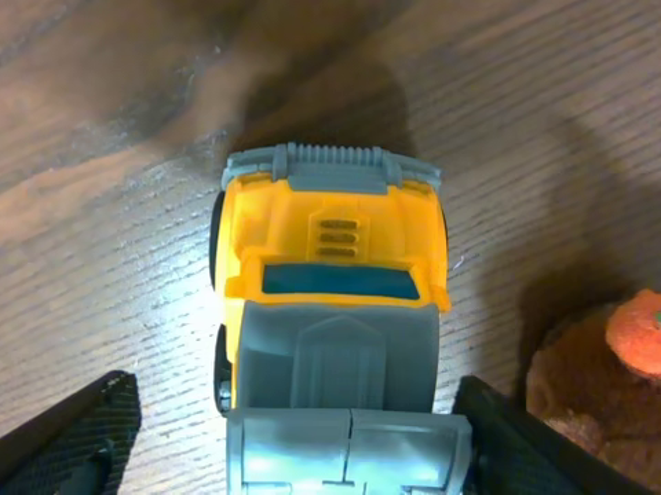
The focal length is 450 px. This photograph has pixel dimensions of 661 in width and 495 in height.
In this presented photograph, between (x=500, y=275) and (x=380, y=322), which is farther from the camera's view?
(x=500, y=275)

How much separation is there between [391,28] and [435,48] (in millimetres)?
14

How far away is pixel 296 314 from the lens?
0.265ft

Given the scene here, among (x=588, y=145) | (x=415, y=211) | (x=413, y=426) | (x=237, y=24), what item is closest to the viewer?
(x=413, y=426)

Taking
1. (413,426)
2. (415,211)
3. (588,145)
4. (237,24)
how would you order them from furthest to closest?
(588,145), (237,24), (415,211), (413,426)

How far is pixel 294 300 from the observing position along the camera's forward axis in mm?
83

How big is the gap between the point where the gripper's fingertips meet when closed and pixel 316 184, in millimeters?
49

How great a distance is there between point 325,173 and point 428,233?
0.090 feet

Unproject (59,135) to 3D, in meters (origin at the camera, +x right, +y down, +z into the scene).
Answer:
(-0.082, -0.034, 0.128)

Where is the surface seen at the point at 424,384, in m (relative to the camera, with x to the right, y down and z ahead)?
(0.017, 0.025, 0.084)

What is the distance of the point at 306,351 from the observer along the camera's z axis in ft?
0.261

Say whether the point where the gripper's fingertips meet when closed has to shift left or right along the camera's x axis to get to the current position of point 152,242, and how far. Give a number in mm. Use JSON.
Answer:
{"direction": "left", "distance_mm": 51}

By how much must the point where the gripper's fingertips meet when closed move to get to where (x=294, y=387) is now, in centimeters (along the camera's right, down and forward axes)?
(0.2, -1.0, -1.6)

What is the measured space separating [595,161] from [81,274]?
0.171 metres

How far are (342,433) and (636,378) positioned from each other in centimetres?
9.5

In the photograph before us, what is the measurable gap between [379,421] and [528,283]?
0.339 feet

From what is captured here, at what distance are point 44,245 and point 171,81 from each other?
0.070 m

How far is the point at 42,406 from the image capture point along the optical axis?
0.165 meters

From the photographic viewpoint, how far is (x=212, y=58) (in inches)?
4.90

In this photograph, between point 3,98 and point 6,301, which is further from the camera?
point 6,301

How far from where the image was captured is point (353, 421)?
77mm

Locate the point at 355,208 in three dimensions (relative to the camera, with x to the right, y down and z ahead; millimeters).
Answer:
(5, -9, 99)

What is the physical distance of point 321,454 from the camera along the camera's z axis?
0.250 feet

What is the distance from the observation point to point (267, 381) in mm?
79

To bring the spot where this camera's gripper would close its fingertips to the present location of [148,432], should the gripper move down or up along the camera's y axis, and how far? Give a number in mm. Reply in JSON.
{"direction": "down", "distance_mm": 40}

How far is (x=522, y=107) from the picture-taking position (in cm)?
13.7

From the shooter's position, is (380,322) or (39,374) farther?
(39,374)
